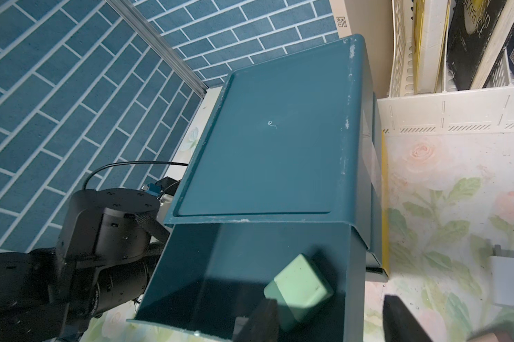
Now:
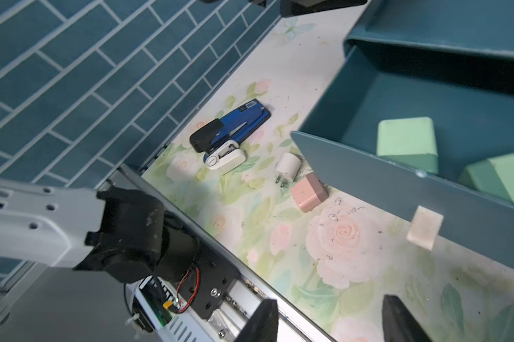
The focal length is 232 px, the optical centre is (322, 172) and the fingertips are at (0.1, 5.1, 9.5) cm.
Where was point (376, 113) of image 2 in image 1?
[224, 259]
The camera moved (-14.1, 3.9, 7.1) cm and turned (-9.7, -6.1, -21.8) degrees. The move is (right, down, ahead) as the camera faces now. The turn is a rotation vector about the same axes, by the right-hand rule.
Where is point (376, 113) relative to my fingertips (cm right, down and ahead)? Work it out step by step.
Same point in image 1: (224, 259)
Lens distortion: small
Corrected for the turn = (224, 259) rotated by (9.7, 6.1, 21.8) degrees = (238, 180)
Parallax in x = 238 - 376 = -138 px
Pixels from centre = 238 - 322 = -84 px
Depth = (focal length * move right - pixels from centre * move ahead) / parallax = (232 * (-14.1) - (-84) * 7.1) / (-138) = (-3271.2 - (-596.4)) / (-138) = -2674.8 / (-138) = 19.4 cm
Right of the camera ≈ 4.5 cm
Down from the camera ≈ -4.5 cm
From the fingertips = (right, down, depth) - fingertips = (4.5, -4.5, 19.4) - (0.1, 5.1, 9.5) = (4.4, -9.6, 9.9) cm
Between the fingers? no
